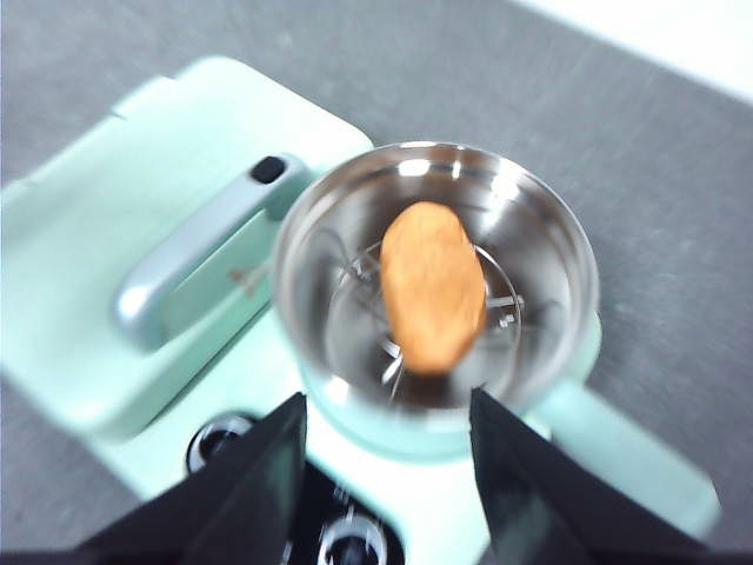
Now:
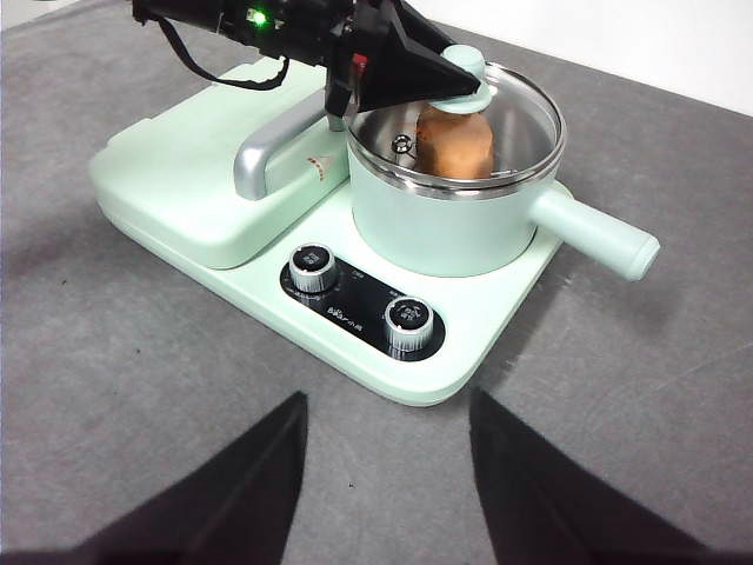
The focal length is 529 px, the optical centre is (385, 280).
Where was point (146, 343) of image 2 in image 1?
[31, 504]
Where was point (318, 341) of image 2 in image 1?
out of view
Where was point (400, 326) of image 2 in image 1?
out of view
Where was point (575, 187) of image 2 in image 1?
[602, 259]
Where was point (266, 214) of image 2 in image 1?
[163, 372]
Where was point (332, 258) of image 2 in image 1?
hidden
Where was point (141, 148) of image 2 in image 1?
[3, 246]
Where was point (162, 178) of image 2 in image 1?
[25, 304]
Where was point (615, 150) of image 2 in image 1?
[660, 197]
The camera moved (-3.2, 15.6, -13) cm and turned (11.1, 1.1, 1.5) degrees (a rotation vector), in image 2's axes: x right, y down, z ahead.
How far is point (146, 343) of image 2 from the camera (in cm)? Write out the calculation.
Match in image 1: (31, 504)
Lens distortion: small
Without the rotation = (31, 504) rotated by (-11.1, -1.1, -1.5) degrees = (-18, 653)
Disparity in y = 653 - 343 = 310 px
Pixels from centre = 653 - 280 = 373 px
Depth = (focal length * move down - pixels from centre * move ahead) / disparity = (529 * 15.6 - 373 * (-13)) / 310 = (8252.4 - (-4849)) / 310 = 13101.4 / 310 = 42.3 cm
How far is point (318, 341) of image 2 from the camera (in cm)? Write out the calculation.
Match in image 1: out of view, so can't triangulate
Depth ~ 36.1 cm
